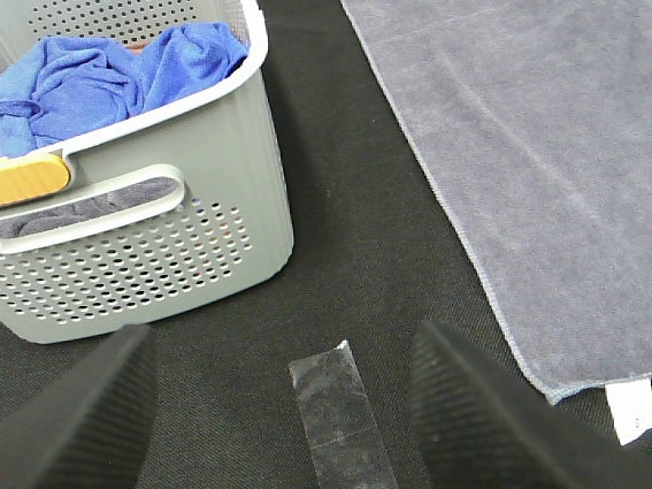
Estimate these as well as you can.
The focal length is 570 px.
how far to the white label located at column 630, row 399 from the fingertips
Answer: Measured at the fingertips, my distance to the white label located at column 630, row 399 is 30.6 cm.
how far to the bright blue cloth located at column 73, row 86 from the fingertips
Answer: Measured at the fingertips, my distance to the bright blue cloth located at column 73, row 86 is 44.5 cm.
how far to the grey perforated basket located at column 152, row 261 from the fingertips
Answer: Measured at the fingertips, my distance to the grey perforated basket located at column 152, row 261 is 26.2 cm.
